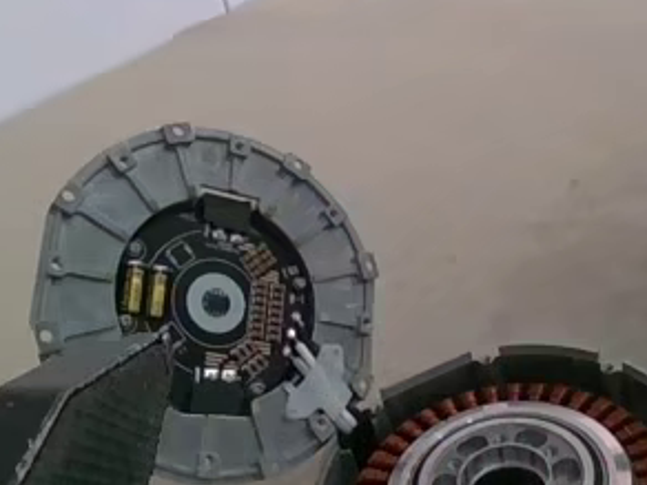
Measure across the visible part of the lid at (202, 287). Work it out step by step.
Physical span ~ 8.1 cm
Endpoints: (81, 171), (349, 429)
Span in pixels = sqrt((349 - 81)**2 + (429 - 171)**2) = 372 px
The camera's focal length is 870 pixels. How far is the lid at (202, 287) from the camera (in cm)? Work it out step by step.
Depth = focal length * physical span / span in pixels = 870 * 8.1 / 372 = 18.9 cm
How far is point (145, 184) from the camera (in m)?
0.187
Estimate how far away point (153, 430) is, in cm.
9.8
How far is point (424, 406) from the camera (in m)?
0.210
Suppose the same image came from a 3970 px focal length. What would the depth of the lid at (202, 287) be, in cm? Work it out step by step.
Depth = focal length * physical span / span in pixels = 3970 * 8.1 / 372 = 86.4 cm
